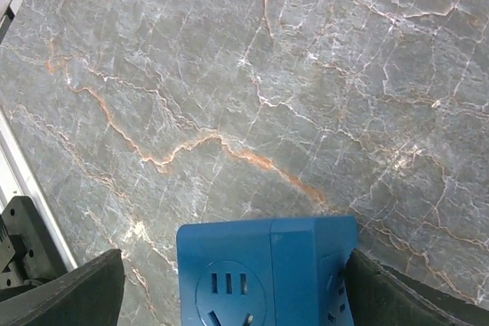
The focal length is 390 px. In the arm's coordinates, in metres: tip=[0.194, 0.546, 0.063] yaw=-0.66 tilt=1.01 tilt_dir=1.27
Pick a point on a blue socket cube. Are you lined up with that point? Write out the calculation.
Blue socket cube: pixel (268, 300)
Where the gripper would land if it went straight down: (234, 256)
Error right in the image ~ 0.017 m
Error up in the image ~ -0.014 m
Image right, in the arm's axes = (cos(yaw), sin(yaw)) = (cos(-0.66), sin(-0.66)) = (0.790, -0.613)
Image up, in the arm's axes = (-sin(yaw), cos(yaw)) = (0.613, 0.790)
Move = error right * image right + error up * image up = 0.017 * (0.790, -0.613) + (-0.014) * (0.613, 0.790) = (0.005, -0.021) m
New position = tip + move = (0.194, 0.546) + (0.005, -0.021) = (0.199, 0.525) m
Distance to move = sqrt(0.005**2 + (-0.021)**2) = 0.022 m
Lined up (within 0.02 m)? 0.022 >= 0.02, so no
